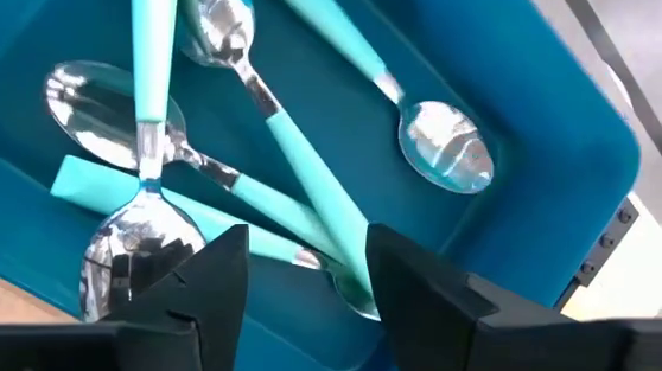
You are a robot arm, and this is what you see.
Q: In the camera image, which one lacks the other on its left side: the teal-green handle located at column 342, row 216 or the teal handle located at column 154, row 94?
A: The teal handle.
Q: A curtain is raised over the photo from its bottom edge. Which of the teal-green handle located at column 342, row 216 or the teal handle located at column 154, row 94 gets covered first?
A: The teal-green handle.
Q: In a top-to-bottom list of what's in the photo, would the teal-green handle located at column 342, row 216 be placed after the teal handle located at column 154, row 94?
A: Yes.
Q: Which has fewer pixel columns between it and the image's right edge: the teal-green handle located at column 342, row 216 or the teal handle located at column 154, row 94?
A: The teal-green handle.
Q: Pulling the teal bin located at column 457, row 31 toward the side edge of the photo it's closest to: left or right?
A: Right.
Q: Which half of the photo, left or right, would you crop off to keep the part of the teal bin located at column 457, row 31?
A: Left.
